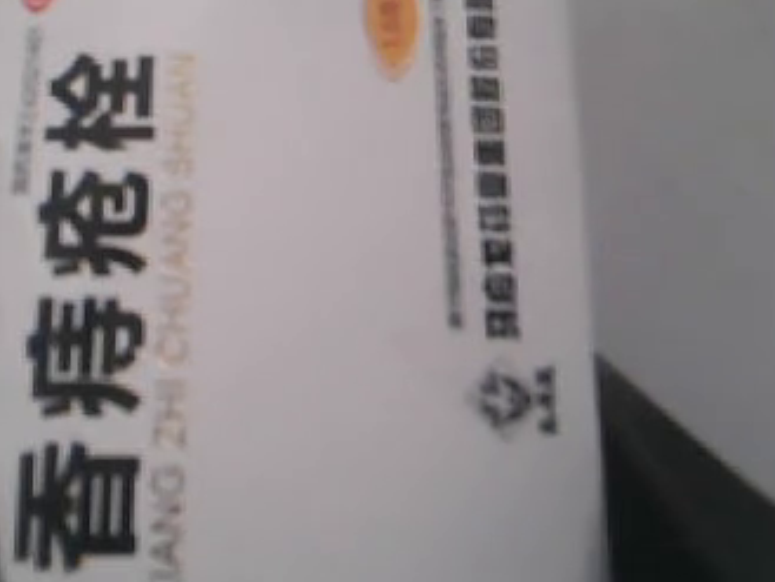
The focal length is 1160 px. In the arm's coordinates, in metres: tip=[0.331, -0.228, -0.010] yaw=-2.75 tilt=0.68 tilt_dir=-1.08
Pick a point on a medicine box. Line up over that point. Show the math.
Medicine box: at (283, 321)
Where the gripper would land: (294, 433)
Offset right in the image ≈ 0.000 m
Offset up in the image ≈ 0.008 m
Image right, in the arm's axes = (cos(yaw), sin(yaw)) = (cos(-2.75), sin(-2.75)) = (-0.924, -0.382)
Image up, in the arm's axes = (-sin(yaw), cos(yaw)) = (0.382, -0.924)
Move = offset right · image right + offset up · image up = 0.000 · (-0.924, -0.382) + 0.008 · (0.382, -0.924) = (0.003, -0.007) m
Goal = tip + move = (0.331, -0.228) + (0.003, -0.007) = (0.334, -0.235) m
Distance to move = √(0.003² + (-0.007)²) = 0.008 m
Lined up before moving (within 0.02 m)? 0.008 < 0.02, so yes
